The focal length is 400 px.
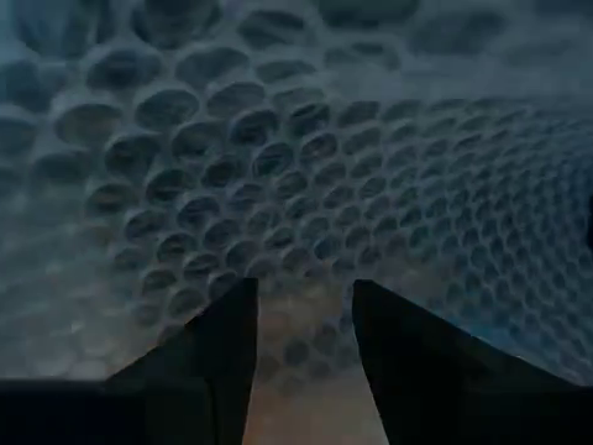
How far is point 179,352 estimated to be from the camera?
63 millimetres

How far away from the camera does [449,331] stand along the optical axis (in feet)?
0.25

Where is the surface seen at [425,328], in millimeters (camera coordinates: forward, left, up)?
(77, -24, -20)

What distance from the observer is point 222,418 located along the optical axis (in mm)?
64

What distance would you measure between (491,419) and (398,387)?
2.8cm

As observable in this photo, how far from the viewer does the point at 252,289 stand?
0.318 feet

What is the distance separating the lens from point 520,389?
52mm

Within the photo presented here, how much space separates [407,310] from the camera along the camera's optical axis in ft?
0.28

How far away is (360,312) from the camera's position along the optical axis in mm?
100

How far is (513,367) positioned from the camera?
6.3cm

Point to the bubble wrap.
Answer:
(237,186)

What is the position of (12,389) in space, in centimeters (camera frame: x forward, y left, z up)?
(3.2, 2.4, -1.4)

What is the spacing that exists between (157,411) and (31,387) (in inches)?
0.43
